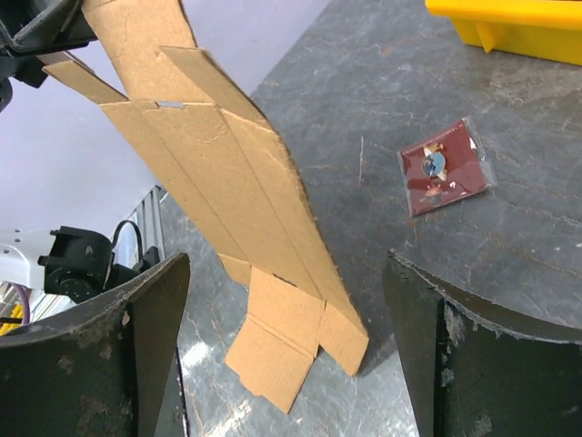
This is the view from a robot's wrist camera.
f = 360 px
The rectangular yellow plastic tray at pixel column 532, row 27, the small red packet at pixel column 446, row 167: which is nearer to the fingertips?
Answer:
small red packet
